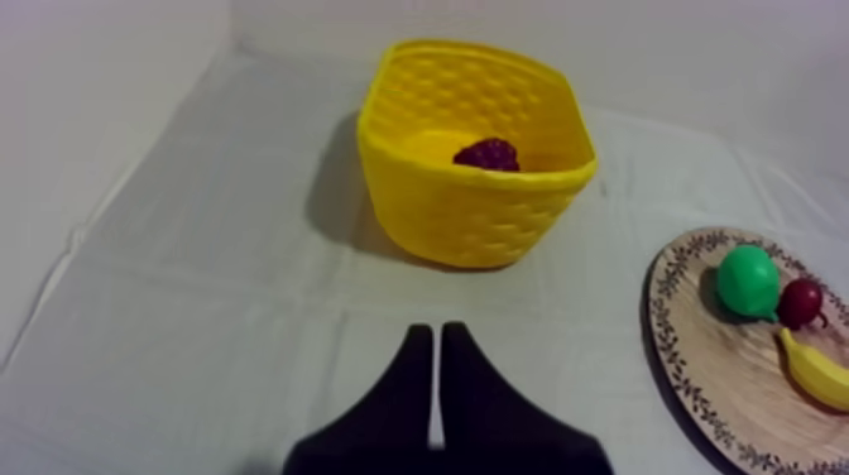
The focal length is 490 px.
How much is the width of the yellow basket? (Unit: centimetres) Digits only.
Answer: 17.8
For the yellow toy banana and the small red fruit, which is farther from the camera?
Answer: small red fruit
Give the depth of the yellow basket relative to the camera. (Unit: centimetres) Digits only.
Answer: 36.5
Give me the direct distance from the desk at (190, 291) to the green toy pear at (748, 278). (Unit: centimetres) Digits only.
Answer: 49.8
